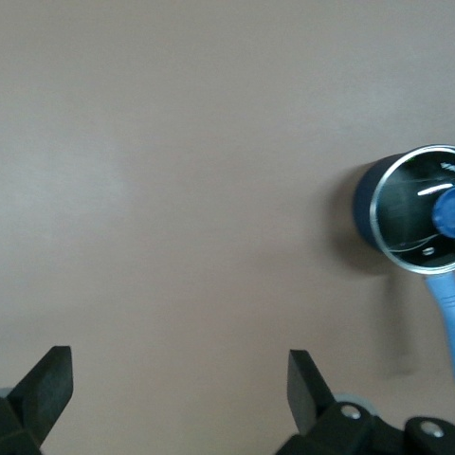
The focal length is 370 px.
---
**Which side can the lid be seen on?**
right

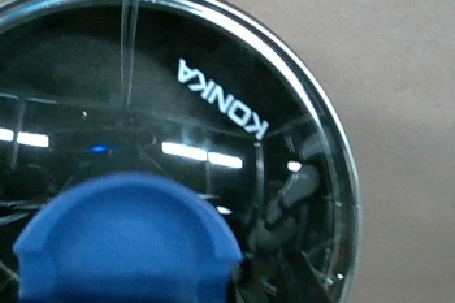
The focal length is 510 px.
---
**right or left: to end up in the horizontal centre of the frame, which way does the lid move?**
right

